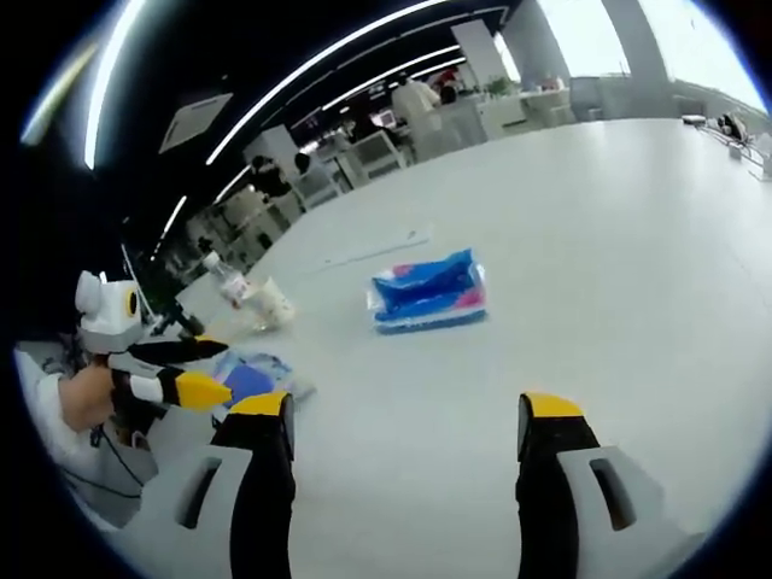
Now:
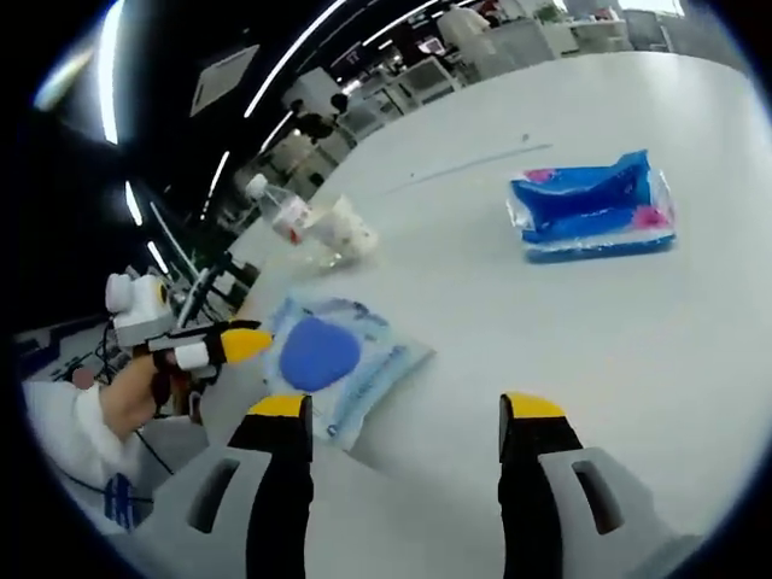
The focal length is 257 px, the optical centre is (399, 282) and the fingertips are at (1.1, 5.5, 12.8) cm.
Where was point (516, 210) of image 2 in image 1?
[373, 299]
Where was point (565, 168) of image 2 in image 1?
[419, 263]
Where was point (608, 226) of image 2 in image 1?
[438, 307]
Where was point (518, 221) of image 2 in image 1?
[373, 306]
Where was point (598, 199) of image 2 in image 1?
[433, 288]
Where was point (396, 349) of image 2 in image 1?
[292, 385]
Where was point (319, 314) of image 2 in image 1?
[250, 363]
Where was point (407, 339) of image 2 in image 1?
[300, 380]
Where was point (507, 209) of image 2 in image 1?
[367, 298]
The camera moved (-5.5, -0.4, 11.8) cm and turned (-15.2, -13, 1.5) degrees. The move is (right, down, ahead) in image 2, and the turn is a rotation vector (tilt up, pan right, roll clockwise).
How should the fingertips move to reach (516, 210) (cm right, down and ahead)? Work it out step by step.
Same point in image 1: (373, 299)
Lens distortion: too large to triangulate
Depth by eye ≈ 18.7 cm
Right of the camera ≈ 9.5 cm
Down from the camera ≈ -5.8 cm
Offset = (right, down, depth) - fingertips = (9.5, -5.8, 18.7) - (1.1, 5.5, 12.8) = (8.4, -11.3, 5.9) cm
If I closed now, would that point be between the fingertips? no
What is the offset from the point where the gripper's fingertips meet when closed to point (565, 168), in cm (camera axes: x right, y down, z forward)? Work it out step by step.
Same point in image 1: (419, 263)
Lens distortion: too large to triangulate
Depth by eye ≈ 19.3 cm
Right of the camera ≈ 16.1 cm
Down from the camera ≈ -11.1 cm
Offset = (right, down, depth) - fingertips = (16.1, -11.1, 19.3) - (1.1, 5.5, 12.8) = (15.0, -16.6, 6.5) cm
If I closed now, would that point be between the fingertips? no
